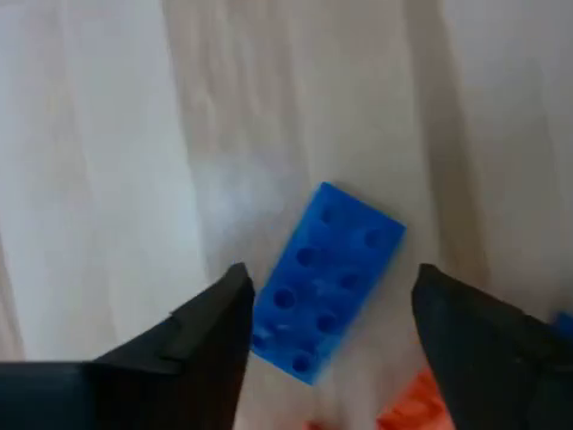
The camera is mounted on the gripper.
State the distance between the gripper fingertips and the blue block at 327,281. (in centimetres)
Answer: 1.4
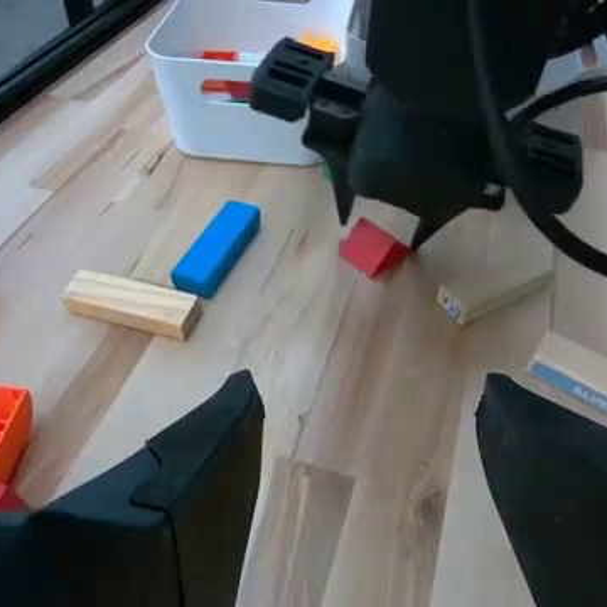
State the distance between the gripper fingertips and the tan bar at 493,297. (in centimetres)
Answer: 23.6
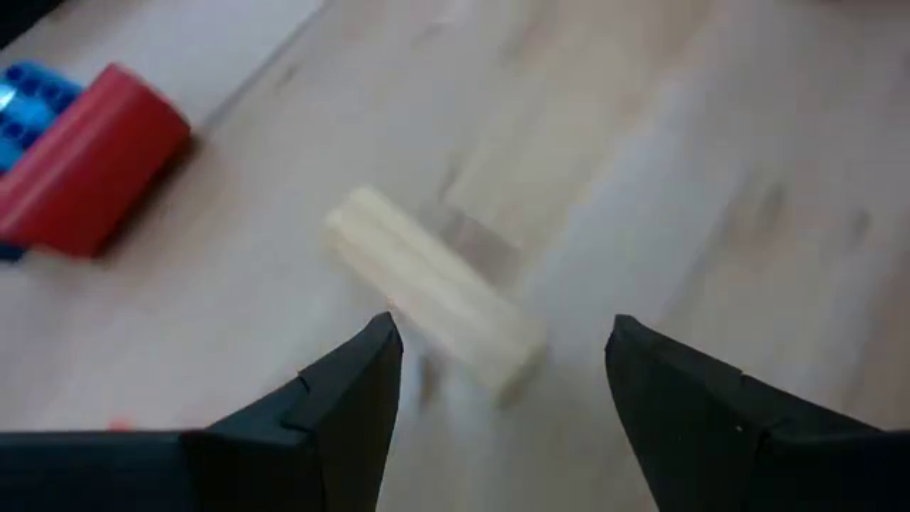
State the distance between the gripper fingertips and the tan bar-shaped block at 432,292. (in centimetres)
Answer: 3.7
